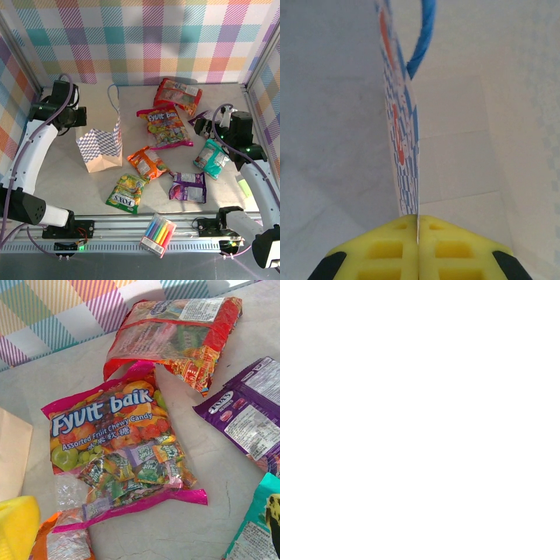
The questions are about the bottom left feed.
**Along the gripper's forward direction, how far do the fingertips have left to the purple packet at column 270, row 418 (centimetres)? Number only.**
19.0

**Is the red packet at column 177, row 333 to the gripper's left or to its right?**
right

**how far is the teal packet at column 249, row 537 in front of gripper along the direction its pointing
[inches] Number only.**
3.6

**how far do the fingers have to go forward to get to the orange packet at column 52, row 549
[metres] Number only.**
0.133

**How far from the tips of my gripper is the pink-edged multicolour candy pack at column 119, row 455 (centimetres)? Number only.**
22.7

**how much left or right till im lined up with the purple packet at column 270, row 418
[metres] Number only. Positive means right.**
0.151

